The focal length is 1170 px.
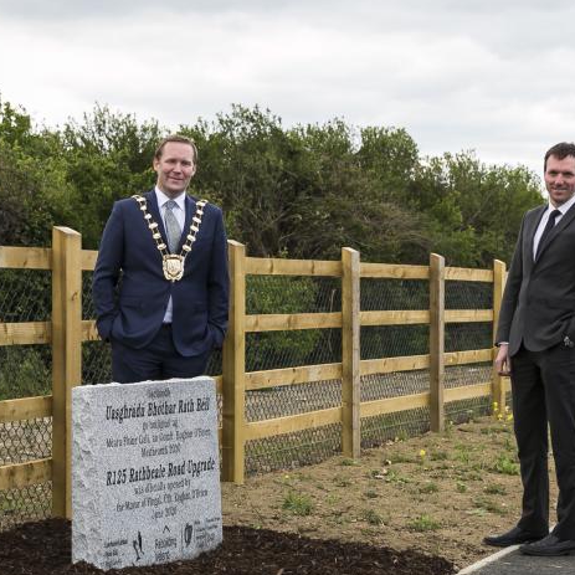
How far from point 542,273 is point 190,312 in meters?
2.01

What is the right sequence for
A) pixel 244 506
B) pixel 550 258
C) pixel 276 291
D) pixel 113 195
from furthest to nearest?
1. pixel 113 195
2. pixel 276 291
3. pixel 244 506
4. pixel 550 258

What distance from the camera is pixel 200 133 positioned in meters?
29.2

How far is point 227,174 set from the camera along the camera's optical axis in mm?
27039

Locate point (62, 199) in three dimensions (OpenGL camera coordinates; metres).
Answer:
(-3.38, 1.32, -17.64)

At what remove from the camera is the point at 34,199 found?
16440 mm

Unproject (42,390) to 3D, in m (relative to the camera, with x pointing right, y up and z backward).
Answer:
(-1.63, -0.69, -7.82)

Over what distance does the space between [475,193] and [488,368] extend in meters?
27.6

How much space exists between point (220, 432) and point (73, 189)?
13.3 meters

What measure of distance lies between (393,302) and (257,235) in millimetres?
14569

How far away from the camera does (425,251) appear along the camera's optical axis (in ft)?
92.7

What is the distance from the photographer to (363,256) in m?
26.6

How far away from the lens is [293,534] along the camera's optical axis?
6530mm

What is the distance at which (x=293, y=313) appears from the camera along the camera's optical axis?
32.7 feet

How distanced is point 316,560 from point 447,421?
6880mm

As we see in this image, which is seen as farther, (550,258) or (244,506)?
(244,506)

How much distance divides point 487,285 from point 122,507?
28.9 ft

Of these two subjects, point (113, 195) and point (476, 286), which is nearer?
point (476, 286)

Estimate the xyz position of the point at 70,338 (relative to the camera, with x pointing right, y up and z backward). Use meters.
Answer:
(-1.28, -0.30, -6.89)

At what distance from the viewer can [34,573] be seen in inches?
216

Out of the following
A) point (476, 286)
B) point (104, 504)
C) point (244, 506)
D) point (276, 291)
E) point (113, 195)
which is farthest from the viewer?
point (113, 195)

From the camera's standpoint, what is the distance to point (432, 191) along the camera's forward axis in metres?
40.4

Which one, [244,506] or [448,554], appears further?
[244,506]
